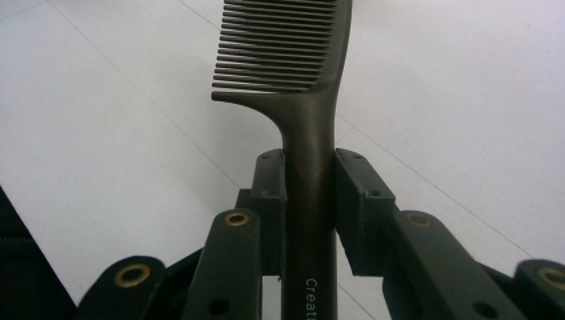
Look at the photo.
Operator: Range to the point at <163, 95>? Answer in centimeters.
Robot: about 22.8 cm
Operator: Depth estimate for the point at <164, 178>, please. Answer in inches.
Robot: about 7.6 in
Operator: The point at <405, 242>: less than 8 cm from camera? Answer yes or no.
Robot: yes
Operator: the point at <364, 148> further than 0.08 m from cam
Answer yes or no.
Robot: yes
